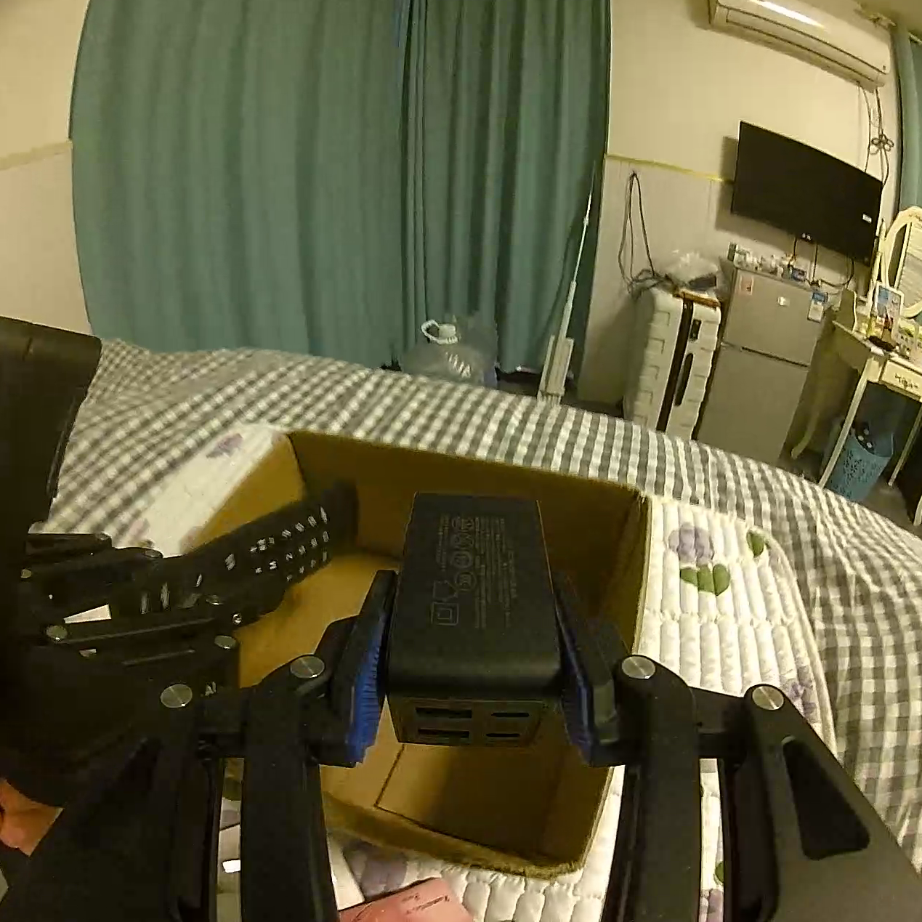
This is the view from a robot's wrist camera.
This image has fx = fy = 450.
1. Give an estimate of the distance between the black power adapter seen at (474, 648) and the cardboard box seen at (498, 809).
19.0 centimetres or so.
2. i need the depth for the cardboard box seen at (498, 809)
19.7 centimetres from the camera.
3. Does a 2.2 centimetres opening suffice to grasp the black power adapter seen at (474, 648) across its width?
No
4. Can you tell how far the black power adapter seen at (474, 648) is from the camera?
Around 8.6 centimetres.
